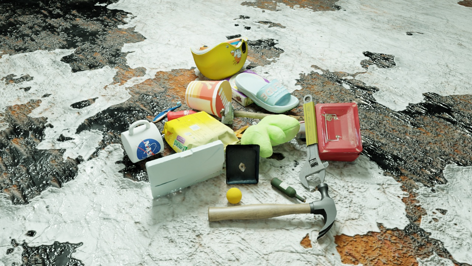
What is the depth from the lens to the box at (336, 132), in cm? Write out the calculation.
Opposite edges: (338, 103), (338, 161)
Real span parallel to the image plane ≈ 16.9 cm
Apparent span = 161 - 103 = 58 px
Focal length ≈ 340 px
Distance from the camera = focal length × real span / apparent span = 340 × 16.9 / 58 = 99.1 cm
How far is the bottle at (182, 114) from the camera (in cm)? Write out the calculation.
Opposite edges: (167, 120), (196, 111)
Real span parallel to the image plane ≈ 9.8 cm
Apparent span = √((196 - 167)² + (120 - 111)²) = 30 px
Distance from the camera = focal length × real span / apparent span = 340 × 9.8 / 30 = 111.1 cm
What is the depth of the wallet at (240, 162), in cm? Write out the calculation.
Opposite edges: (242, 144), (242, 184)
Real span parallel to the image plane ≈ 10.5 cm
Apparent span = 184 - 144 = 40 px
Distance from the camera = focal length × real span / apparent span = 340 × 10.5 / 40 = 89.2 cm
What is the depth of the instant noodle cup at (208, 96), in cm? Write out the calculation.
Opposite edges: (185, 99), (231, 99)
Real span parallel to the image plane ≈ 15.6 cm
Apparent span = 231 - 185 = 46 px
Distance from the camera = focal length × real span / apparent span = 340 × 15.6 / 46 = 115.3 cm
